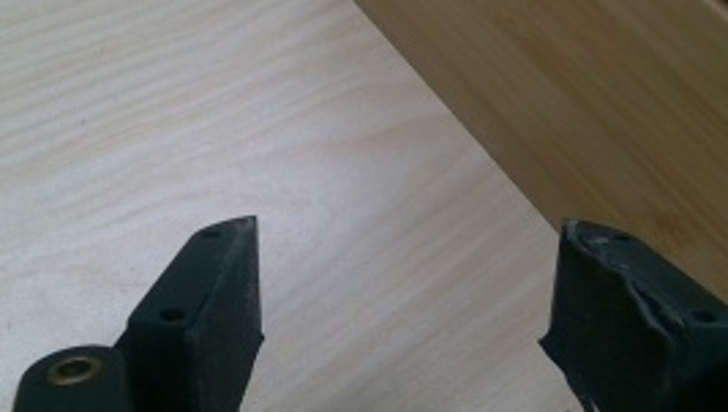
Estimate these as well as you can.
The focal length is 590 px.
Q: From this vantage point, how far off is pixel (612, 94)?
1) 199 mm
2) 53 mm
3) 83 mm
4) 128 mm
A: 4) 128 mm
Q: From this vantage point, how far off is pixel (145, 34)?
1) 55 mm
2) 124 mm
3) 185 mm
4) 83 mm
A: 3) 185 mm
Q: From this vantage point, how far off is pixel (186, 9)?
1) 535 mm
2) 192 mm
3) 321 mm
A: 2) 192 mm
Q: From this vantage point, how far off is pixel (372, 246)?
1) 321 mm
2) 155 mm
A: 2) 155 mm
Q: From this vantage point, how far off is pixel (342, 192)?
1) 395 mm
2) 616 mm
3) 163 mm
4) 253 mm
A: 3) 163 mm
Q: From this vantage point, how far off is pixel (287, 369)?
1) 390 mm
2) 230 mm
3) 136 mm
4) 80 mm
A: 3) 136 mm
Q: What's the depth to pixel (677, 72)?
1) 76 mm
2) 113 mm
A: 2) 113 mm
